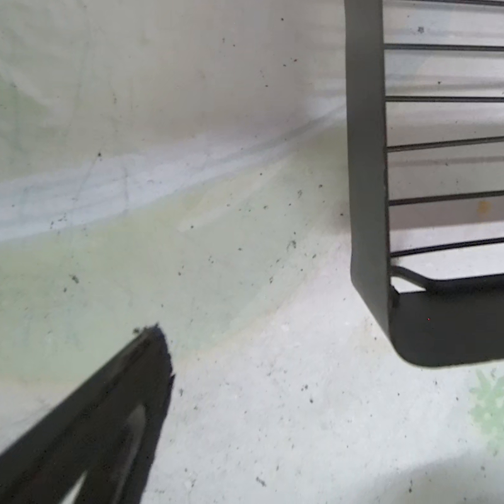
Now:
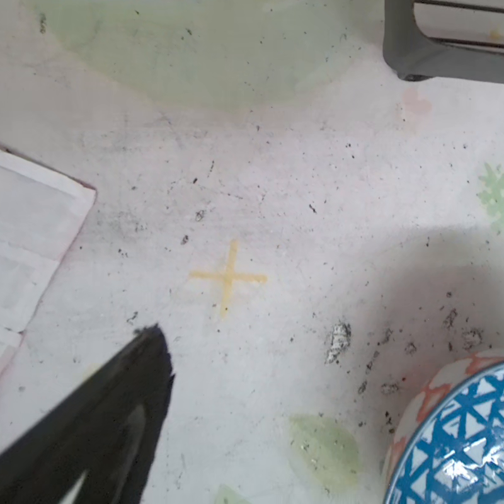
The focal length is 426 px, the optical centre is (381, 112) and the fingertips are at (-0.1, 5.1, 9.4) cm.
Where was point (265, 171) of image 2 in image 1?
[194, 447]
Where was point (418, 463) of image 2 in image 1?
out of view
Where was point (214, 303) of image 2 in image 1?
out of view
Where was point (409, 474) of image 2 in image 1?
out of view
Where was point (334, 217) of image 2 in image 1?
[289, 485]
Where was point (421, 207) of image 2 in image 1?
[400, 445]
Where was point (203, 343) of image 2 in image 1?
out of view
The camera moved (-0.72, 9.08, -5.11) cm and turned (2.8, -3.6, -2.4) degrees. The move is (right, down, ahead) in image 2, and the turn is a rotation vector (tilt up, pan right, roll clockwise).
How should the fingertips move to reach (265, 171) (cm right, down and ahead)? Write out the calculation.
Match in image 1: (194, 447)
Lens distortion: small
Without the rotation = (194, 447) rotated by (-2.8, 3.6, 2.4) degrees = (204, 465)
Disparity in y = 465 - 171 = 294 px
Pixels from centre = 465 - 112 = 353 px
Depth = (focal length * move down - pixels from centre * move ahead) / disparity = (426 * 9.08 - 353 * (-5.11)) / 294 = (3868.08 - (-1803.83)) / 294 = 5671.91 / 294 = 19.3 cm
Right of the camera ~ -5.2 cm
Down from the camera ~ 2.5 cm
From the fingertips = (right, down, depth) - fingertips = (-5.2, 2.5, 19.3) - (-0.1, 5.1, 9.4) = (-5.1, -2.6, 9.9) cm
Is that point where the fingertips would close? no
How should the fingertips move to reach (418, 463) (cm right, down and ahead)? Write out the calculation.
Match in image 1: out of view, so can't triangulate
Depth by eye ~ 15.5 cm
Right of the camera ~ 1.4 cm
Down from the camera ~ 12.0 cm
From the fingertips = (right, down, depth) - fingertips = (1.4, 12.0, 15.5) - (-0.1, 5.1, 9.4) = (1.5, 6.9, 6.1) cm
Is that point where the fingertips would close? no
